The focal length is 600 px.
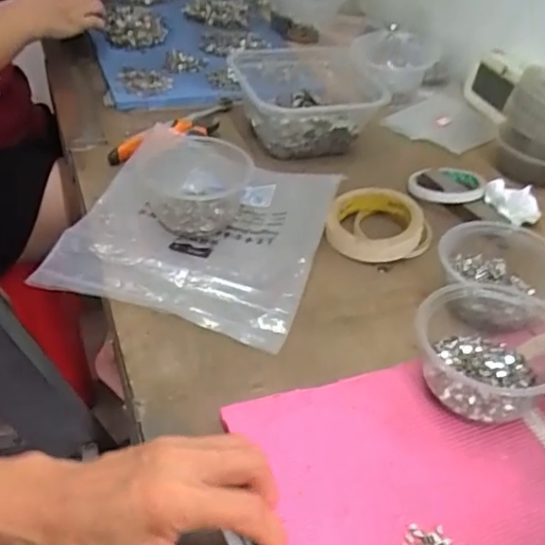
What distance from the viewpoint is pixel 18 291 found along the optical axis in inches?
48.41

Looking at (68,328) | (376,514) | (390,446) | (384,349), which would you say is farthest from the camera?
(68,328)

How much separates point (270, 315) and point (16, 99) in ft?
2.136

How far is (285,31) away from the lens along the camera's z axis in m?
1.026

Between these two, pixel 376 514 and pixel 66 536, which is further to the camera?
pixel 376 514

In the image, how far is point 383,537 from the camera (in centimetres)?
37.8

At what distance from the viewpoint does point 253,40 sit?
96.2cm

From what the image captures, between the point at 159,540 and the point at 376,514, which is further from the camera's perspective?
the point at 376,514

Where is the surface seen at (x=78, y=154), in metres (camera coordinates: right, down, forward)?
(-0.223, -0.136, 0.706)

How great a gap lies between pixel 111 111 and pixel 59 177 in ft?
0.536

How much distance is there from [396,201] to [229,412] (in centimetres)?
31.9

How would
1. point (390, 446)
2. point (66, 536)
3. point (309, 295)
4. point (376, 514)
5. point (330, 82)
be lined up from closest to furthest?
point (66, 536), point (376, 514), point (390, 446), point (309, 295), point (330, 82)

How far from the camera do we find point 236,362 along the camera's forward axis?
49.3 centimetres

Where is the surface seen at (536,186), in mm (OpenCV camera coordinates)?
(319, -103, 730)

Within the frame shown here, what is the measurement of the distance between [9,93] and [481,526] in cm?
88.1

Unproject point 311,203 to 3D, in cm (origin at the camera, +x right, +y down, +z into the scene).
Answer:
(4.1, -7.2, 63.5)

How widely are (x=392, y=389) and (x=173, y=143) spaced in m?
0.385

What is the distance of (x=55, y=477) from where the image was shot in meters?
0.323

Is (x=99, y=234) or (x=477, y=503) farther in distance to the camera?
(x=99, y=234)

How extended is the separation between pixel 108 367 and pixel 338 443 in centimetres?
80.3

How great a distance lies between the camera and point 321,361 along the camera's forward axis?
49.0 centimetres

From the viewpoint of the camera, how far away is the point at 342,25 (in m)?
0.993

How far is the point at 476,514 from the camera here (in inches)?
15.53
